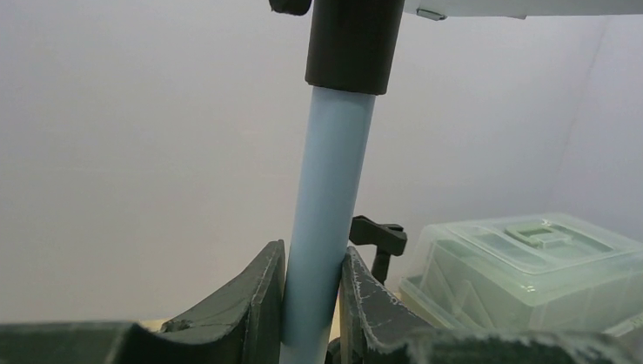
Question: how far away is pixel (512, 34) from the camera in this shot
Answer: The depth is 0.692 meters.

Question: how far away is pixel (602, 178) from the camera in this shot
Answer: The depth is 0.749 meters.

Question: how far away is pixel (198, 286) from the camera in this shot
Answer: The depth is 0.608 meters.

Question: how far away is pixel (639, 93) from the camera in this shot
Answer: The depth is 0.697 meters.

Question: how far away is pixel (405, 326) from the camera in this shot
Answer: The depth is 0.070 meters.

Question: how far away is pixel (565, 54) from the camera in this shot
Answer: The depth is 0.750 meters.

